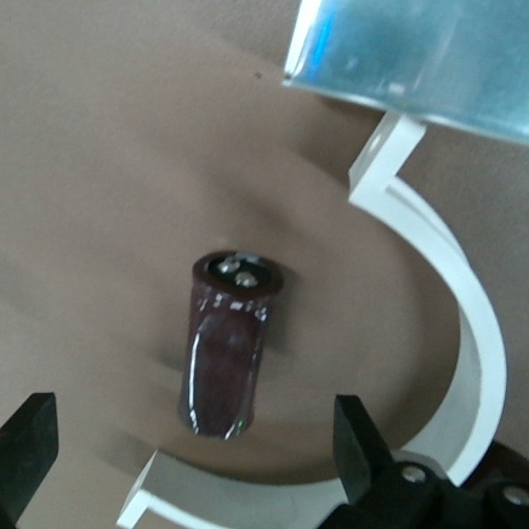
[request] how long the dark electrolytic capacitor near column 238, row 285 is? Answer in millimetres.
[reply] 67 mm
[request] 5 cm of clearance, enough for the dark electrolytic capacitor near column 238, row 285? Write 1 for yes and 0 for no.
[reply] 1
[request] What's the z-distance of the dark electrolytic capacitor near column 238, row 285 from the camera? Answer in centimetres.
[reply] 14.9 cm
